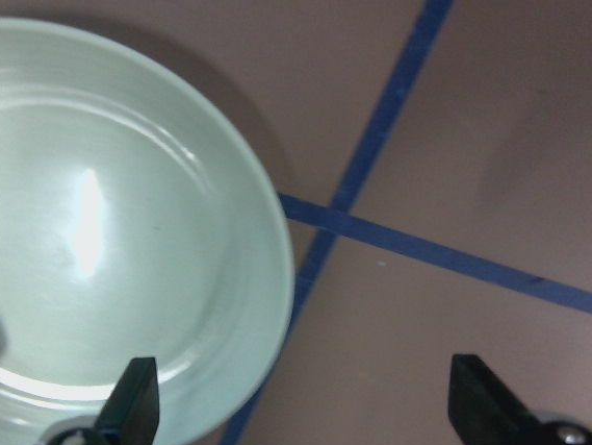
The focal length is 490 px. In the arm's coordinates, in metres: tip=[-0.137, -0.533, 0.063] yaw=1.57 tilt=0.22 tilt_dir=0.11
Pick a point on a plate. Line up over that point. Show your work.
Plate: pixel (107, 228)
Going straight down, the gripper lands at: (295, 303)
Offset right in the image ~ -0.076 m
Offset up in the image ~ 0.027 m
Image right, in the arm's axes = (cos(yaw), sin(yaw)) = (cos(1.57), sin(1.57)) = (0.001, 1.000)
Image up, in the arm's axes = (-sin(yaw), cos(yaw)) = (-1.000, 0.001)
Move = offset right * image right + offset up * image up = -0.076 * (0.001, 1.000) + 0.027 * (-1.000, 0.001) = (-0.027, -0.076) m
Goal = tip + move = (-0.137, -0.533) + (-0.027, -0.076) = (-0.164, -0.609) m
Length of the move = sqrt((-0.027)**2 + (-0.076)**2) = 0.081 m
Lined up already (within 0.02 m)? 0.081 >= 0.02, so no
